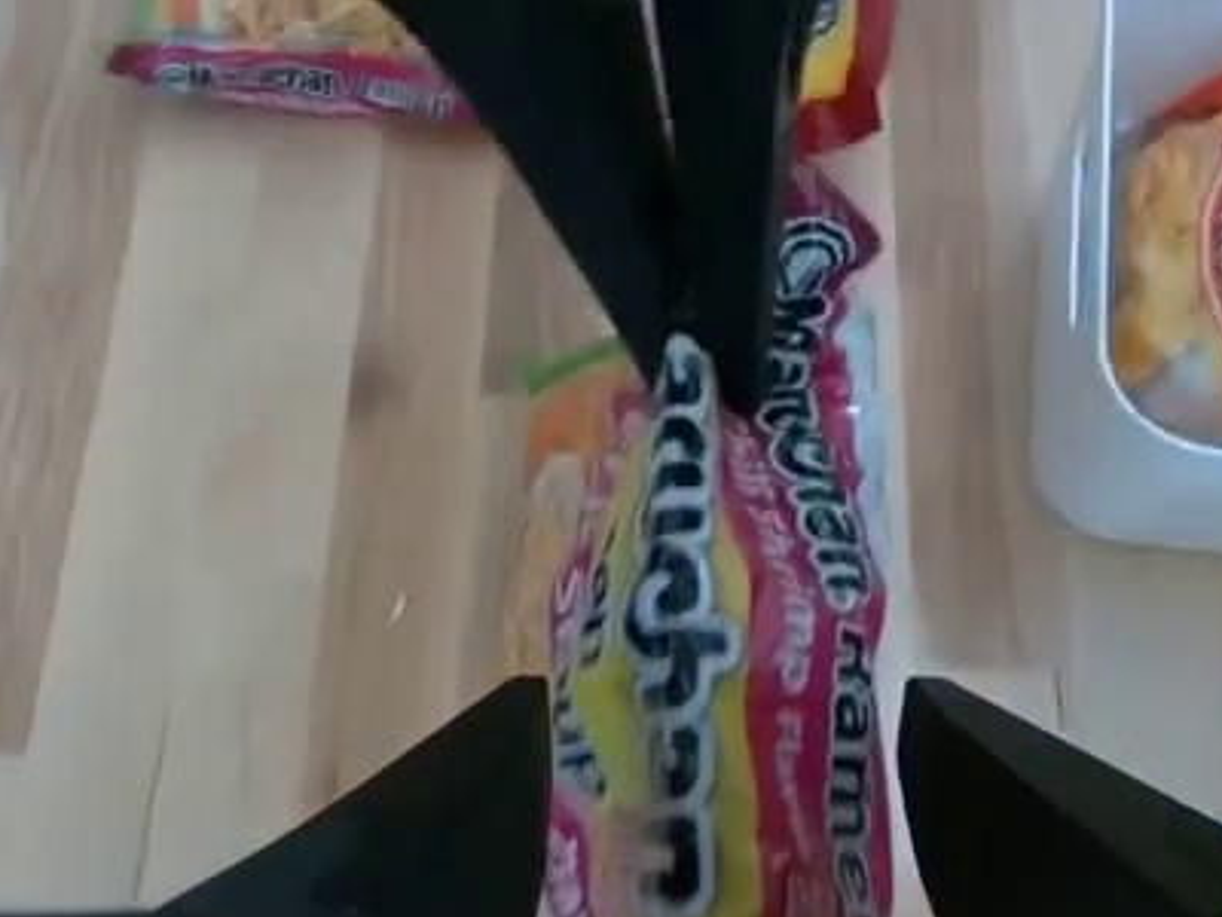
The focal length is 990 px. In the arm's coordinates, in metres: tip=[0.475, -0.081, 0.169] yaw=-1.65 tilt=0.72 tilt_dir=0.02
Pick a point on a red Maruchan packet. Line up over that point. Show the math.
Red Maruchan packet: at (698, 591)
Going straight down, the gripper lands at: (733, 723)
Offset right in the image ≈ -0.004 m
Offset up in the image ≈ 0.013 m
Image right, in the arm's axes = (cos(yaw), sin(yaw)) = (cos(-1.65), sin(-1.65)) = (-0.079, -0.997)
Image up, in the arm's axes = (-sin(yaw), cos(yaw)) = (0.997, -0.079)
Move = offset right × image right + offset up × image up = -0.004 × (-0.079, -0.997) + 0.013 × (0.997, -0.079) = (0.013, 0.003) m
New position = tip + move = (0.475, -0.081) + (0.013, 0.003) = (0.488, -0.078) m
Distance to move = √(0.013² + 0.003²) = 0.013 m
Lined up already (within 0.02 m)? 0.013 < 0.02, so yes
